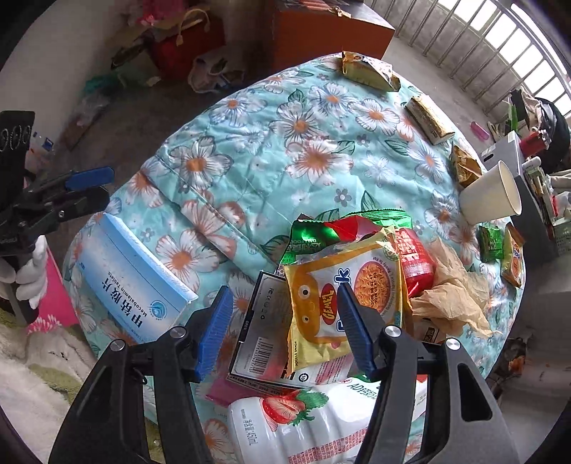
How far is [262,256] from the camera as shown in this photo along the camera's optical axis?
20.2 centimetres

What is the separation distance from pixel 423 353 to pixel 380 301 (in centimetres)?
7.7

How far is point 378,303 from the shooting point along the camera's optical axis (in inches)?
5.43

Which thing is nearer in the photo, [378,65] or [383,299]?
[383,299]

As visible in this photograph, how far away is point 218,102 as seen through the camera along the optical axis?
23.5cm

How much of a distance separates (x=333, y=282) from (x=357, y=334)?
2.27 inches

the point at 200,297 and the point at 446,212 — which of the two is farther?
the point at 446,212

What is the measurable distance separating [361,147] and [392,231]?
120mm

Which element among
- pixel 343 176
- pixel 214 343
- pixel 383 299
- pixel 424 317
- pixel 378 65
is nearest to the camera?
pixel 214 343

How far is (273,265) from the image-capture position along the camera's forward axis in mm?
203

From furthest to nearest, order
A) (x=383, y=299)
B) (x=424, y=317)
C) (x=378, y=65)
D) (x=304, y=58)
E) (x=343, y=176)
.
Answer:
(x=304, y=58) → (x=378, y=65) → (x=343, y=176) → (x=424, y=317) → (x=383, y=299)

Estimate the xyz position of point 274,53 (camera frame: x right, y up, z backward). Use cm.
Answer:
(-3.4, 66.9, -60.1)

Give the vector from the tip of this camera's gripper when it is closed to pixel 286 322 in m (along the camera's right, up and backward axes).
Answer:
(0.001, -0.023, -0.016)

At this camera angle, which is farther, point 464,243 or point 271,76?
point 271,76

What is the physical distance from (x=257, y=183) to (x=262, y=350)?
0.494 ft

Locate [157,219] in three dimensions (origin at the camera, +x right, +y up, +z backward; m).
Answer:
(-0.134, 0.018, -0.206)

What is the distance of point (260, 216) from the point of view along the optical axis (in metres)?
0.205

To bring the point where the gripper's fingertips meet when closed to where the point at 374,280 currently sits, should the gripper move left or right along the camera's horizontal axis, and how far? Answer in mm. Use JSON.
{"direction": "right", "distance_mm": 62}

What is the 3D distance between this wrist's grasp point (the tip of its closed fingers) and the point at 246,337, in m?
0.044

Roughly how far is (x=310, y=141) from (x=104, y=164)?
3.206 ft

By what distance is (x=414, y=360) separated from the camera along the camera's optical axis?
56 mm

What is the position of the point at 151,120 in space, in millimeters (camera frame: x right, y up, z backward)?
(-587, 515, -750)

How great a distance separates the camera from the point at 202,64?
72.4 centimetres

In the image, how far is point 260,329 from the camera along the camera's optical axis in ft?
0.463

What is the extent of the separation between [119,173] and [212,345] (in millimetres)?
945

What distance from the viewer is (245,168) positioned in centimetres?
21.5

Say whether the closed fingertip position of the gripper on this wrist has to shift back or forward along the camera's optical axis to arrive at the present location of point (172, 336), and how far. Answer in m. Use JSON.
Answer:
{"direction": "back", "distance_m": 0.058}
